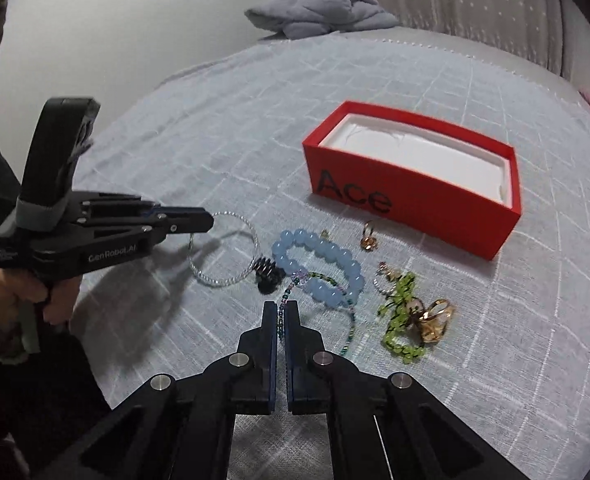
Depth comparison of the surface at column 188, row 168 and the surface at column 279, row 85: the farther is the surface at column 279, row 85.
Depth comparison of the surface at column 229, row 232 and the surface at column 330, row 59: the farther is the surface at column 330, row 59.
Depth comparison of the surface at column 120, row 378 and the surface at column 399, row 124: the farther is the surface at column 399, row 124.
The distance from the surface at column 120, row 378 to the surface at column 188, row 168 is 27.0 centimetres.
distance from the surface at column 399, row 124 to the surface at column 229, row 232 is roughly 19.7 centimetres
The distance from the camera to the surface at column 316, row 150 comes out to 19.6 centimetres.
